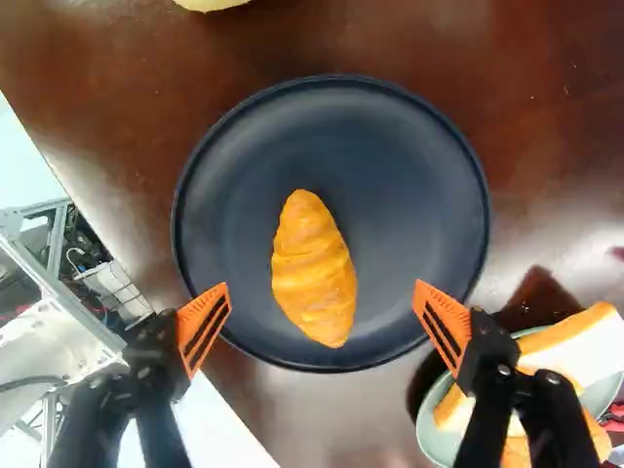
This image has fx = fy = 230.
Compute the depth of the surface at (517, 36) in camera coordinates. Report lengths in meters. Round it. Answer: 0.15
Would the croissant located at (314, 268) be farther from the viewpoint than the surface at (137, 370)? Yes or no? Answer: Yes.
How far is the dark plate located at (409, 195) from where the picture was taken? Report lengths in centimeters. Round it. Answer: 18
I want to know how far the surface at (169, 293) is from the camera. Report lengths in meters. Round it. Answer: 0.22
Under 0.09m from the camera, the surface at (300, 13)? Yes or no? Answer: No.
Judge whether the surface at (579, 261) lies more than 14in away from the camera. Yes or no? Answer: No.
